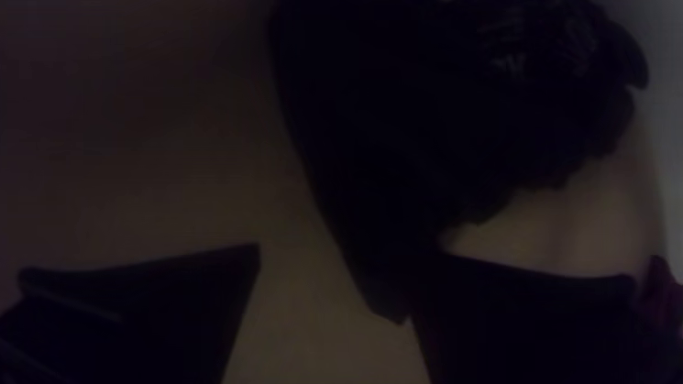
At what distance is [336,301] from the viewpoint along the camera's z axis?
0.539 feet

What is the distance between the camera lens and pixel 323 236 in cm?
16.6

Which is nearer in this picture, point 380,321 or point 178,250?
point 178,250

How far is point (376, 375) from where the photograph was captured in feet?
0.542

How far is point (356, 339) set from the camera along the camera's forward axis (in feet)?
0.540

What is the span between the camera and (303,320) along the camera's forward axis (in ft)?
0.523

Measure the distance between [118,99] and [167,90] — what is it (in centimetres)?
3.3

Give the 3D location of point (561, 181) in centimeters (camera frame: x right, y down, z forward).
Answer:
(18.1, -0.5, 21.4)

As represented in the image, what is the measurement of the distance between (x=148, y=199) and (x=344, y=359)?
0.139 m

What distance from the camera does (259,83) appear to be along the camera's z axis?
165mm

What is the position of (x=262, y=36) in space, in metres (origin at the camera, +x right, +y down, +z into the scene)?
(-0.047, -0.093, 0.168)

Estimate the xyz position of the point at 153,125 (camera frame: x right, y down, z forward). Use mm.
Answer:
(-104, -36, 149)

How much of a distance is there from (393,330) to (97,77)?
237 millimetres

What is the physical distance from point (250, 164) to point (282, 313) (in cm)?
8.1

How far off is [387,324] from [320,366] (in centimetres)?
4.5

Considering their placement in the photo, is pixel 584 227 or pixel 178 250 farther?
pixel 584 227

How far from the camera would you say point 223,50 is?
0.162m

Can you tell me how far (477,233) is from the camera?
18.8 cm

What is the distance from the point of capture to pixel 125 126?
14.5 centimetres

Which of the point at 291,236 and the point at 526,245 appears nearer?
the point at 291,236

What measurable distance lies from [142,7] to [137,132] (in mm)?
91
